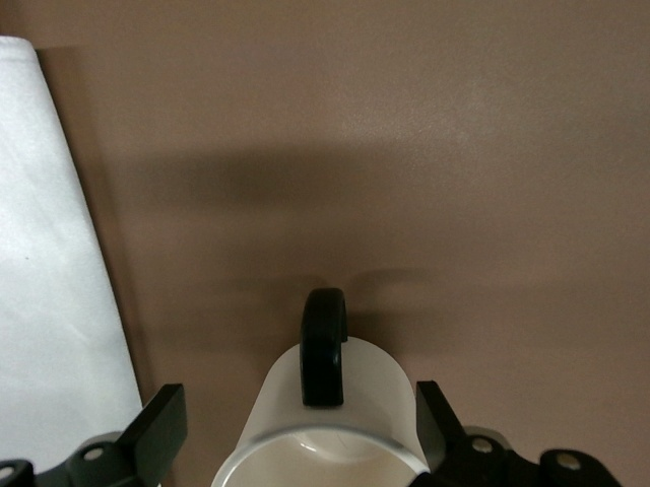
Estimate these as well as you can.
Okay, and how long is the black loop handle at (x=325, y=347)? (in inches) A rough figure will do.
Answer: 2
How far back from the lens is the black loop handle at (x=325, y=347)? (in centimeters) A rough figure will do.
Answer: 15
